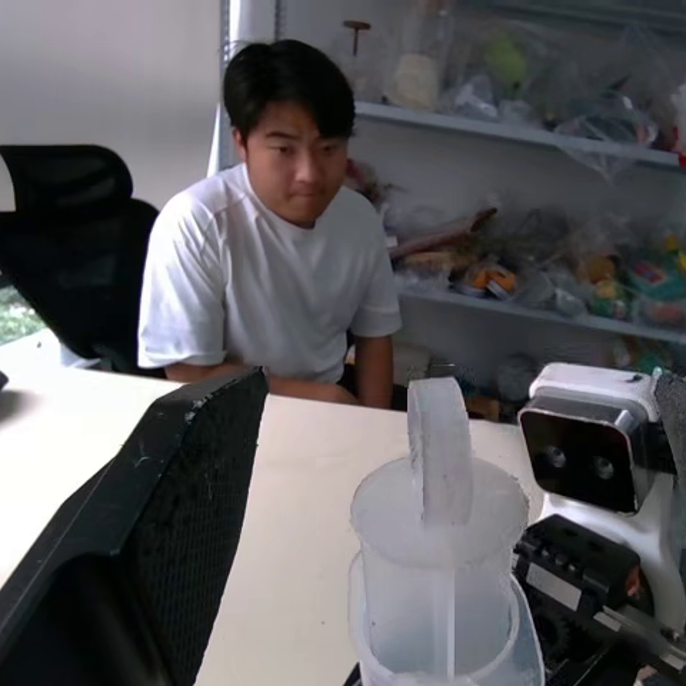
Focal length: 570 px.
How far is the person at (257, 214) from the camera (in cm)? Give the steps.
Real size ≈ 36.5 cm
Endpoints: (167, 204), (381, 229)
Size in the image = √((381 − 167)² + (229 − 204)²) = 215 px
Distance = focal length × real size / size in the image = 570 × 36.5 / 215 = 96.8 cm
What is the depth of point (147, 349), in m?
0.92
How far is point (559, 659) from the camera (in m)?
0.18
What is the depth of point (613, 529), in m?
0.21
